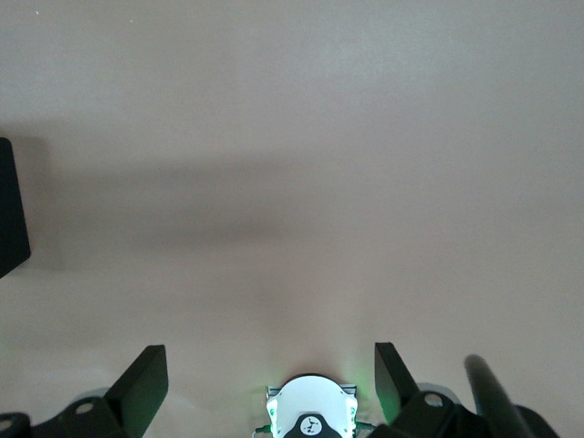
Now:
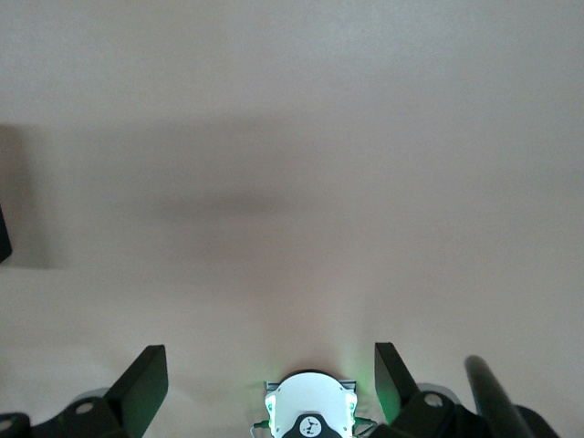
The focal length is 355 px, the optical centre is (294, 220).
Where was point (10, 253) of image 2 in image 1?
[29, 256]
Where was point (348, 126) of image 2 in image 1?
[344, 135]
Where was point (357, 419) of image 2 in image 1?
[357, 423]
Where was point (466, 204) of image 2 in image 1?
[457, 208]
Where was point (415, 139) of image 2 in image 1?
[406, 147]
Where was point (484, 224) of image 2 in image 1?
[475, 228]
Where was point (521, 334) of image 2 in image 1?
[516, 338]
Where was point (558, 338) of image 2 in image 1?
[553, 341]
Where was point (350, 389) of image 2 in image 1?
[351, 394]
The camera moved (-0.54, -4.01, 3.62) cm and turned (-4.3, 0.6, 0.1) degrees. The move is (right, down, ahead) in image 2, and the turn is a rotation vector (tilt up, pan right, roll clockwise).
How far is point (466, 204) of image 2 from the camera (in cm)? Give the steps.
Same point in image 1: (457, 208)
Lens distortion: small
Without the rotation = (457, 208) rotated by (4.3, -0.6, -0.1) degrees = (453, 181)
Parallax in y = 181 - 204 = -23 px
Pixels from centre = 181 - 220 = -39 px
Depth = (focal length × move down - pixels from centre × move ahead) / parallax = (355 × (-4.01) - (-39) × 3.62) / (-23) = (-1423.55 - (-141.18)) / (-23) = -1282.37 / (-23) = 55.8 cm
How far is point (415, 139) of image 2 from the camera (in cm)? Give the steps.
Same point in image 1: (406, 147)
Lens distortion: small
Without the rotation = (406, 147) rotated by (4.3, -0.6, -0.1) degrees = (404, 119)
Parallax in y = 119 - 139 = -20 px
Pixels from centre = 119 - 220 = -101 px
Depth = (focal length × move down - pixels from centre × move ahead) / parallax = (355 × (-4.01) - (-101) × 3.62) / (-20) = (-1423.55 - (-365.62)) / (-20) = -1057.93 / (-20) = 52.9 cm
